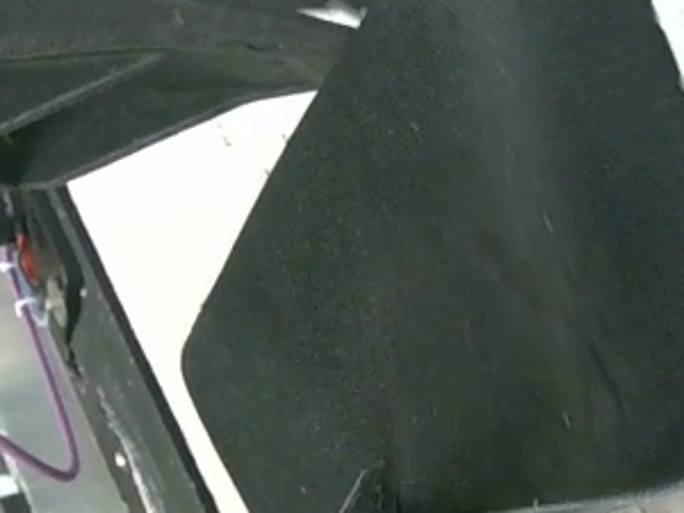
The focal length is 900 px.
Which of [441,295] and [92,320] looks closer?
[441,295]

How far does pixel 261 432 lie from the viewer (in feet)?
0.587

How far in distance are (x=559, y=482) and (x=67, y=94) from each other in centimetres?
10.3

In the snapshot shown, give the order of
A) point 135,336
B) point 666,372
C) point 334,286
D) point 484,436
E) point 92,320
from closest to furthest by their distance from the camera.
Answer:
point 666,372, point 484,436, point 334,286, point 135,336, point 92,320

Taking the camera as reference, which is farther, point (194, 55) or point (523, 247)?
point (194, 55)

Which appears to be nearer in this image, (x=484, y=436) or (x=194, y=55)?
(x=484, y=436)

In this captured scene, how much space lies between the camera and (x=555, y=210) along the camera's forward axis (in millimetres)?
99

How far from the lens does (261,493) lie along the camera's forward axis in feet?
0.612

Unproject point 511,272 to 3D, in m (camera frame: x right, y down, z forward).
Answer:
(0.020, 0.002, 0.106)

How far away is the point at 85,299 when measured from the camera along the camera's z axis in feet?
1.715

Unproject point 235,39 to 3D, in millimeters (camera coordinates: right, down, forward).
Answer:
(-15, -32, 144)

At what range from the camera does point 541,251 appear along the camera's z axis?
0.334 ft

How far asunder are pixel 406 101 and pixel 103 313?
1.338ft

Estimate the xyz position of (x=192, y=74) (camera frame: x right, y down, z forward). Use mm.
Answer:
(-24, -30, 160)

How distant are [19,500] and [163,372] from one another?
1.998 ft

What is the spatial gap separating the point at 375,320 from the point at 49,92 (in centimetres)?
6.8

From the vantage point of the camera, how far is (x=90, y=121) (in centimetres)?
18.1

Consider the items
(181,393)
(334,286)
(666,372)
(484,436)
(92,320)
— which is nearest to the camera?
(666,372)

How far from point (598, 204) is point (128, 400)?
1.401 feet

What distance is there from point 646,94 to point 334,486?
9.4 centimetres

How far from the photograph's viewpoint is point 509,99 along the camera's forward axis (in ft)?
0.336

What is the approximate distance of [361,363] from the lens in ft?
0.460

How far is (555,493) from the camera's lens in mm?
105
